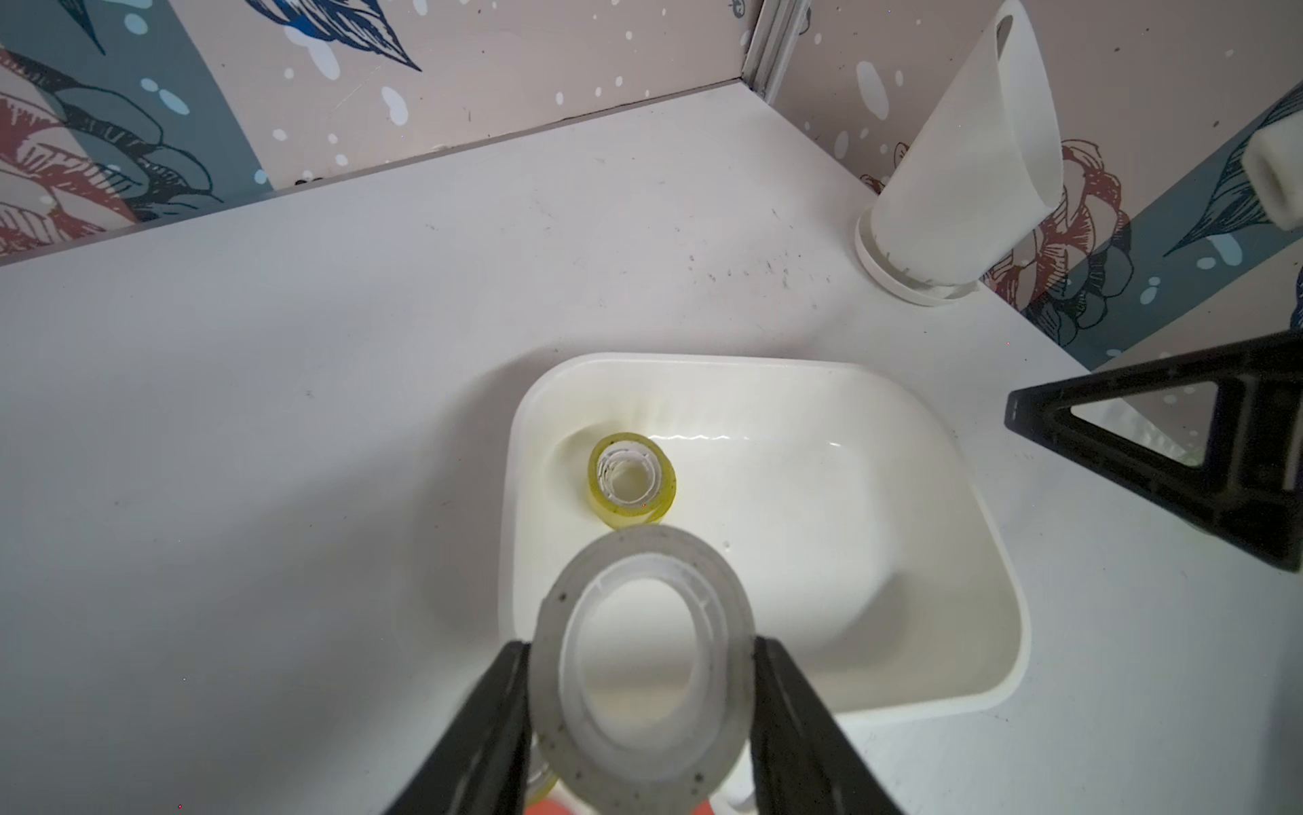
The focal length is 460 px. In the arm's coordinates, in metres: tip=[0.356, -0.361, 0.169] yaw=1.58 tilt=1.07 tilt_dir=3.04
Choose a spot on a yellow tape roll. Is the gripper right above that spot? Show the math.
Yellow tape roll: pixel (631, 471)
Going straight down, the gripper lands at: (585, 697)
Error right in the image ≈ 0.017 m
Error up in the image ≈ 0.098 m
Image right, in the arm's axes = (cos(yaw), sin(yaw)) = (cos(1.58), sin(1.58)) = (-0.009, 1.000)
Image up, in the arm's axes = (-sin(yaw), cos(yaw)) = (-1.000, -0.009)
Move = error right × image right + error up × image up = 0.017 × (-0.009, 1.000) + 0.098 × (-1.000, -0.009) = (-0.098, 0.016) m
New position = tip + move = (0.356, -0.361) + (-0.098, 0.016) = (0.258, -0.345) m
Distance to move = √((-0.098)² + 0.016²) = 0.099 m
Lined up (within 0.02 m)? 0.099 ≥ 0.02, so no
